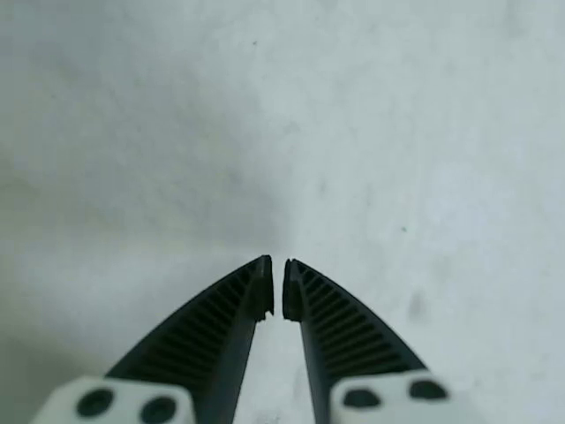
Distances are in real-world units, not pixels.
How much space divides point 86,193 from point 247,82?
61mm

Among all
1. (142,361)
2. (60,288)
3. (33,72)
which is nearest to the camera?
(142,361)

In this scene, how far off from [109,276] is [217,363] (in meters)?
0.07

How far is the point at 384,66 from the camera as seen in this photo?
0.12 meters

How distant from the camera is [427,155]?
12.6 cm

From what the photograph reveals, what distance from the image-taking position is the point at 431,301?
143 millimetres

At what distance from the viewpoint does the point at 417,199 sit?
0.13 meters

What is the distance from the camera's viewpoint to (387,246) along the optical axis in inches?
5.34

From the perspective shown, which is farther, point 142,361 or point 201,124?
point 201,124

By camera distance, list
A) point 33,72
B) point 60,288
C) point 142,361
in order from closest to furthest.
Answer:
1. point 142,361
2. point 33,72
3. point 60,288

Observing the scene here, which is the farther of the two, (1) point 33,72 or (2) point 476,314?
(2) point 476,314

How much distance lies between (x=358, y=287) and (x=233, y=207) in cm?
5.2

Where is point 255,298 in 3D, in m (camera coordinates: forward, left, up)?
(0.114, 0.011, -0.025)

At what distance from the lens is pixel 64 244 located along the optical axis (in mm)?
131

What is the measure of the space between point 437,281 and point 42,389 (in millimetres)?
151

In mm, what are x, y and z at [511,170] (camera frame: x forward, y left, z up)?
(128, -70, 13)

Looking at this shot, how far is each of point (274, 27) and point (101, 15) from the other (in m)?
0.05

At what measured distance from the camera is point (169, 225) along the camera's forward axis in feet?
0.43

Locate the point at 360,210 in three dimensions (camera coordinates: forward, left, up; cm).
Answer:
(13.1, -2.3, 0.1)

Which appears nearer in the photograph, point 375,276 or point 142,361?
point 142,361

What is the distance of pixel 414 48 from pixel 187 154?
7.4 cm

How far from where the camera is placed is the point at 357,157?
125 millimetres

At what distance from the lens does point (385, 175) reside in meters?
0.13
